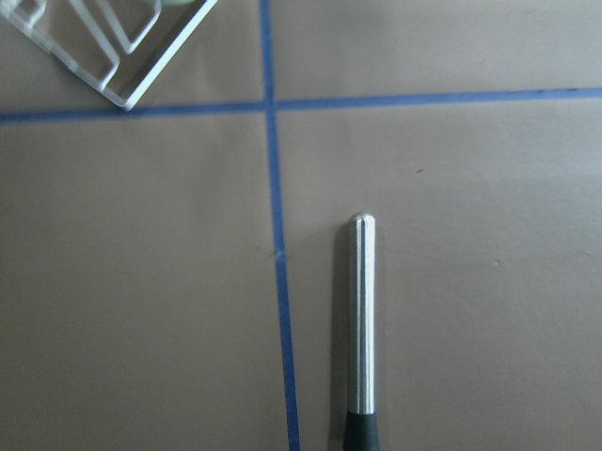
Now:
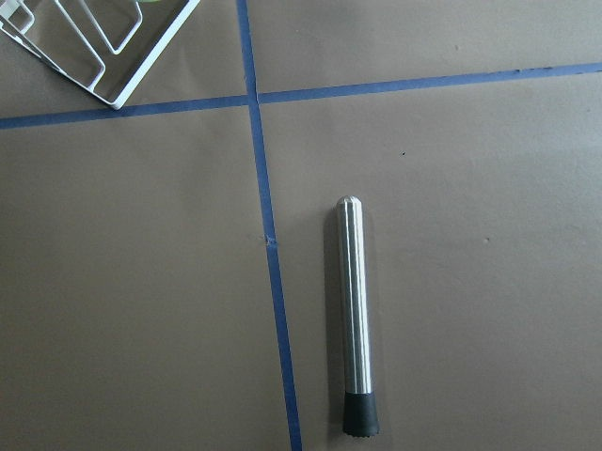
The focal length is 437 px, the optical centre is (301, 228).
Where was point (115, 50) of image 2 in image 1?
[129, 46]
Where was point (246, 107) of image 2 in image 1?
[262, 114]
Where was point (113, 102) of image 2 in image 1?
[124, 104]
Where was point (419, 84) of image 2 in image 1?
[441, 99]
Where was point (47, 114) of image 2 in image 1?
[54, 110]
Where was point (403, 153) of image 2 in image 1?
[419, 170]
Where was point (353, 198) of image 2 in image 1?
[366, 216]
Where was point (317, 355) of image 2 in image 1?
[321, 371]
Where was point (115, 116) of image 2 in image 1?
[125, 118]
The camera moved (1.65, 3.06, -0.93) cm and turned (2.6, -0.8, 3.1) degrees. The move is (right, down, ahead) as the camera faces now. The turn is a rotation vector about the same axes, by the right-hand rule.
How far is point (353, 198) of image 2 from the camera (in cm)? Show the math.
Same point in image 1: (366, 216)
Lens distortion: small
Without the rotation = (366, 216) rotated by (-2.6, 0.8, -3.1) degrees = (372, 232)
Disparity in y = 232 − 198 = 34 px
Pixels from centre = 232 − 228 = 4 px
Depth = (focal length × move down − pixels from centre × move ahead) ÷ disparity = (437 × 3.06 − 4 × (-0.93)) ÷ 34 = (1337.22 − (-3.72)) ÷ 34 = 1340.94 ÷ 34 = 39.4 cm
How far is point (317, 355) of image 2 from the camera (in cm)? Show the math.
Same point in image 1: (321, 371)
Lens distortion: small
Without the rotation = (321, 371) rotated by (-2.6, 0.8, -3.1) degrees = (336, 392)
Disparity in y = 392 − 355 = 37 px
Pixels from centre = 392 − 228 = 164 px
Depth = (focal length × move down − pixels from centre × move ahead) ÷ disparity = (437 × 3.06 − 164 × (-0.93)) ÷ 37 = (1337.22 − (-152.52)) ÷ 37 = 1489.74 ÷ 37 = 40.3 cm
